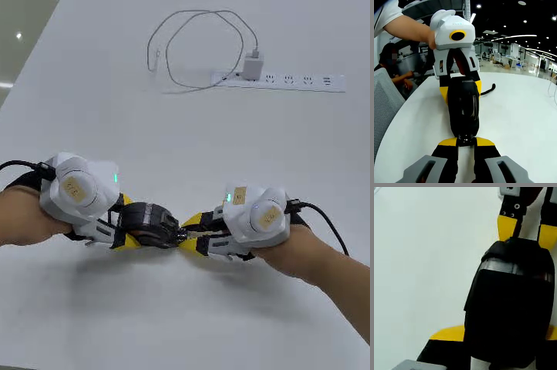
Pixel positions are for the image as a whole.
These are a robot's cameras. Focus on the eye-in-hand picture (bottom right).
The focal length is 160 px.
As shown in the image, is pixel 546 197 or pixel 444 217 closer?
pixel 546 197

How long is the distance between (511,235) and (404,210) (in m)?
0.21

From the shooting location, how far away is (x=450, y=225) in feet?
0.74

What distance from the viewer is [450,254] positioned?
8.09 inches

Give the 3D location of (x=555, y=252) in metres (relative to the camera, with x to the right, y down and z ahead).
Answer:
(0.108, -0.030, 0.172)

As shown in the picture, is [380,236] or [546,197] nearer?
[546,197]

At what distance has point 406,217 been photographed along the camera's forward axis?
25.8 cm

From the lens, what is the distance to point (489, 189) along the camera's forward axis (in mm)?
242

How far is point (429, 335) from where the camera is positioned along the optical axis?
6.78 inches

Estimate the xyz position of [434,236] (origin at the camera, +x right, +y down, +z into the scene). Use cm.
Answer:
(-4.6, -5.7, 22.4)

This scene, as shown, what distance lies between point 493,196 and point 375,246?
8.64 inches

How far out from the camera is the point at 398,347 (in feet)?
0.57

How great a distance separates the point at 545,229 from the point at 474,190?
0.16 meters

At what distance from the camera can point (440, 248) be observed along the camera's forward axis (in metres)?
0.21

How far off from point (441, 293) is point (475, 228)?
98 mm

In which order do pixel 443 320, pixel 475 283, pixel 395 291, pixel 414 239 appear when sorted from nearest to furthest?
pixel 475 283
pixel 443 320
pixel 395 291
pixel 414 239

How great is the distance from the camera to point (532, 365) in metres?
0.12
